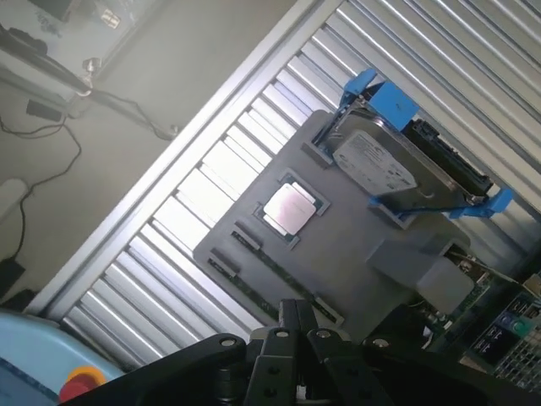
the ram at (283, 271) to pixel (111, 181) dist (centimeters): 106.2
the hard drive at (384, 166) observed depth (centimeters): 24.9
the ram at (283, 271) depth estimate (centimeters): 34.7
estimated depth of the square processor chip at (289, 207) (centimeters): 33.3
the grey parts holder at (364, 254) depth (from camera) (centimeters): 34.6
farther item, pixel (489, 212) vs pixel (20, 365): pixel (20, 365)
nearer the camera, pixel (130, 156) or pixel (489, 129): pixel (489, 129)
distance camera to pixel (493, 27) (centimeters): 35.7
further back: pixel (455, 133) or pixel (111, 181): pixel (111, 181)
